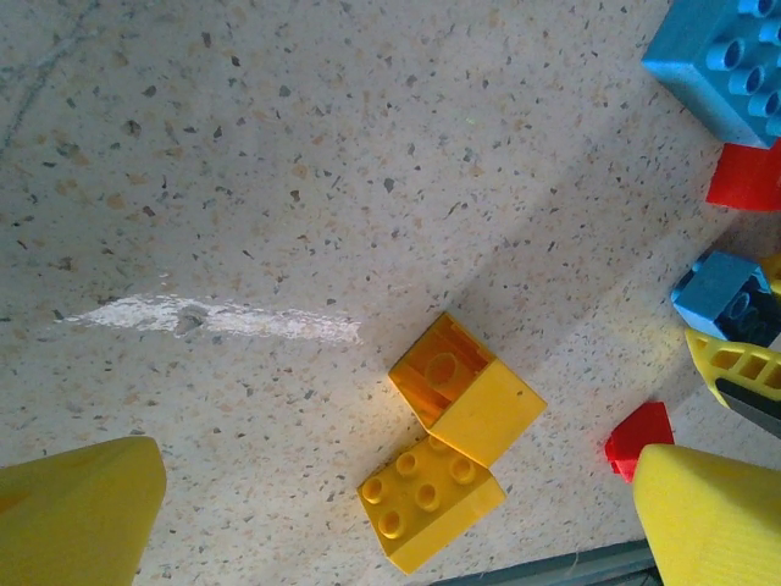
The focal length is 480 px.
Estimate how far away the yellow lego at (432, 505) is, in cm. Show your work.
Real size ≈ 3.5 cm
Endpoints: (396, 459), (456, 536)
Apparent size = √((456 − 396)² + (536 − 459)²) = 98 px
Distance from the camera = focal length × real size ÷ apparent size = 480 × 3.5 ÷ 98 = 17.1 cm
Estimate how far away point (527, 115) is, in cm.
14.9
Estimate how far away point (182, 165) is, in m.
0.115
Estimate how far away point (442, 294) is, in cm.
16.6
